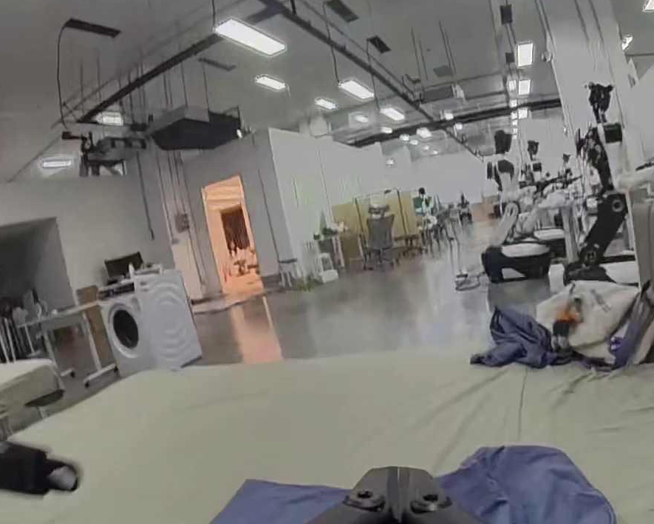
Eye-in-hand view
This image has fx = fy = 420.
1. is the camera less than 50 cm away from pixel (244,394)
no
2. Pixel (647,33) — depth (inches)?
About 210.2 in from the camera.
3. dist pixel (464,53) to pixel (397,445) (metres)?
The distance is about 8.252 m.
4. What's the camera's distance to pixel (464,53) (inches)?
Its depth is about 285.5 in.
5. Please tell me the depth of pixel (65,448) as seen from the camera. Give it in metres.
About 0.993 m from the camera.
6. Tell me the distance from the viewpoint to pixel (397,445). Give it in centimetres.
It's about 70.7 cm away.
